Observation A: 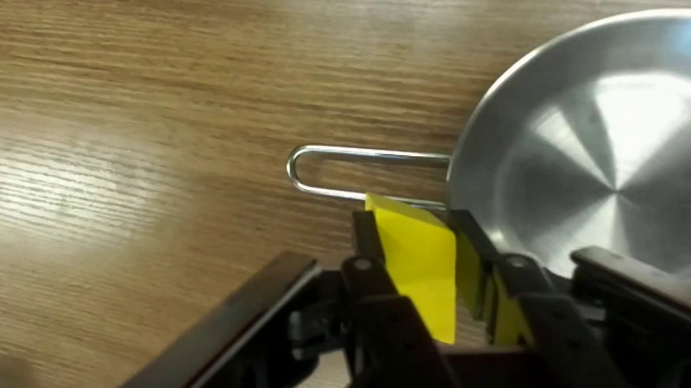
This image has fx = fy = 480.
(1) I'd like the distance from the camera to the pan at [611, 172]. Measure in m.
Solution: 0.199
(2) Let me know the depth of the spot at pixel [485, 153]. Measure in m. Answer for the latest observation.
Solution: 0.200
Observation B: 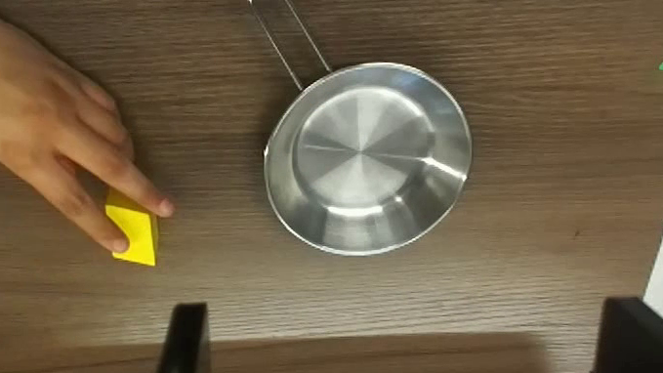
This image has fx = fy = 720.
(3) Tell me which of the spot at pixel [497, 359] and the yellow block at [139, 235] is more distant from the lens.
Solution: spot at pixel [497, 359]
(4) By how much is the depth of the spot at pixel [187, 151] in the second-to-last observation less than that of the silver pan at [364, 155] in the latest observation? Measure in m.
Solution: 0.242
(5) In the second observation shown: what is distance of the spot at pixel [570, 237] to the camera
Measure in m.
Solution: 0.537
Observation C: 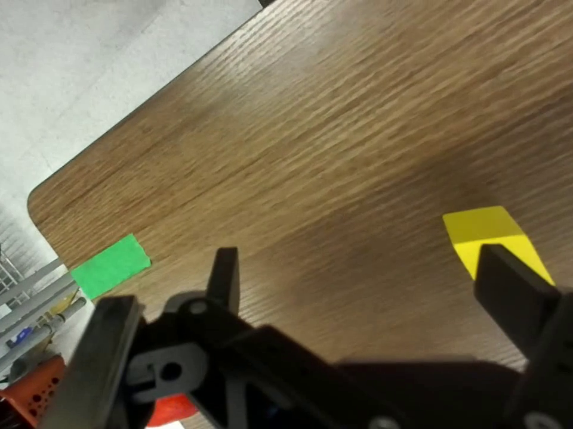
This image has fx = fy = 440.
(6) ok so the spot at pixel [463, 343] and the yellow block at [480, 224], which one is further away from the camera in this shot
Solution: spot at pixel [463, 343]
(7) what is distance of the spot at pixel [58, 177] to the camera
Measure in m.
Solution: 0.270
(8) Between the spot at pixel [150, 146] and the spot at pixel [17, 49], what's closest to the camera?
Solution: spot at pixel [150, 146]
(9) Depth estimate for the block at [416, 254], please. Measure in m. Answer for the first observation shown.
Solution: 0.161
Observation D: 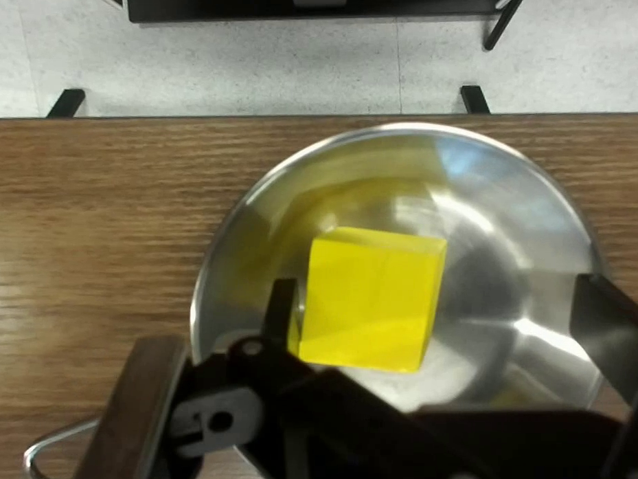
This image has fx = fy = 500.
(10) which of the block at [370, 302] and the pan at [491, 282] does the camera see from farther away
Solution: pan
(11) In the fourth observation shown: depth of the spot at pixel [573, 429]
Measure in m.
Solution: 0.089
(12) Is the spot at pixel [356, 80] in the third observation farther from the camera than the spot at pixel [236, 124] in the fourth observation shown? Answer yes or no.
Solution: Yes.
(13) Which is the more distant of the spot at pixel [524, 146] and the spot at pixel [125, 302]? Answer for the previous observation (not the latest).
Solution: spot at pixel [524, 146]
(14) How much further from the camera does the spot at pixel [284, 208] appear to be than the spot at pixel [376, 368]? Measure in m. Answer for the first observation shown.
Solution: 0.151
